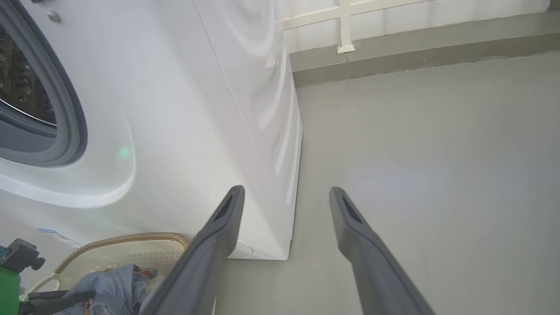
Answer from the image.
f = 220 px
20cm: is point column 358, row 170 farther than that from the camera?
Yep.
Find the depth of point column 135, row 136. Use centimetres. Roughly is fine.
20
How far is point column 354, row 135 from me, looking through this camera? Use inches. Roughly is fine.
24
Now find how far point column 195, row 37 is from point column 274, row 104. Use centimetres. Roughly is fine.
20
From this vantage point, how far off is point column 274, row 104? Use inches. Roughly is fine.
14
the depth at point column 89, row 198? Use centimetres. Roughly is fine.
33
